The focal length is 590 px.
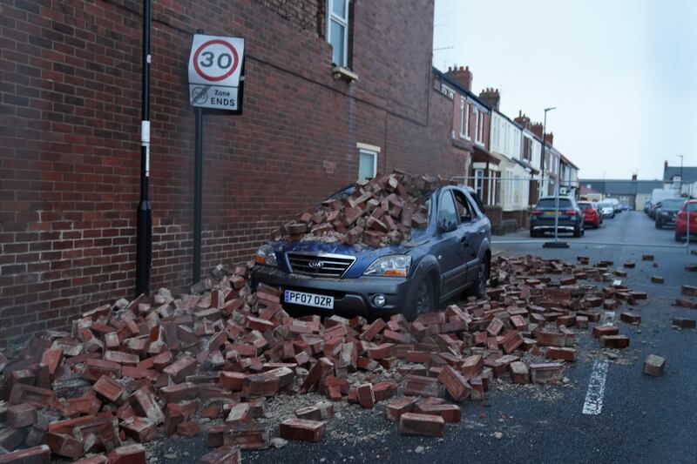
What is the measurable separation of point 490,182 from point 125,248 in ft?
81.5

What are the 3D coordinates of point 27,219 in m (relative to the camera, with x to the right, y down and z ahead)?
(-2.98, -0.11, 5.46)

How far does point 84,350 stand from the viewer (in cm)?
501

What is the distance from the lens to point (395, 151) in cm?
1412

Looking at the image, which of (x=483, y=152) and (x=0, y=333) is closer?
(x=0, y=333)

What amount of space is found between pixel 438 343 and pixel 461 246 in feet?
7.24

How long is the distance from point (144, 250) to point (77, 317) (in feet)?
3.34

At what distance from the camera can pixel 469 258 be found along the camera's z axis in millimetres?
7691

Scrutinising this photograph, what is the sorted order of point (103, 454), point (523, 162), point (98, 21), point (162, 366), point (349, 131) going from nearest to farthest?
point (103, 454)
point (162, 366)
point (98, 21)
point (349, 131)
point (523, 162)

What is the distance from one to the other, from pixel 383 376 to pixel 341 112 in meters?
7.38

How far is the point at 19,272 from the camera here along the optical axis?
5.41m

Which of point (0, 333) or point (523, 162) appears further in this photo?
point (523, 162)

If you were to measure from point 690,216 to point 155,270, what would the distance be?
1974cm

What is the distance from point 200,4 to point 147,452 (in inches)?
237

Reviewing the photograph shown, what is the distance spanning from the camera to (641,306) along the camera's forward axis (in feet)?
26.9

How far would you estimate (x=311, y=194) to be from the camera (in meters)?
10.5

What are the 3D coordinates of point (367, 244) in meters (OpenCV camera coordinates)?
(0.20, 0.13, 6.13)

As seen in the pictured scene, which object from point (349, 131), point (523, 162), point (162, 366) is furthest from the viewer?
point (523, 162)

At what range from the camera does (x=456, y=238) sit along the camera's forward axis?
7.24 meters

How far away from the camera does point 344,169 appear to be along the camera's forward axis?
11641 mm

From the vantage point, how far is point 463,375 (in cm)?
463

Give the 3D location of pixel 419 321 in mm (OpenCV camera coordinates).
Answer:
(718, 908, 5941)
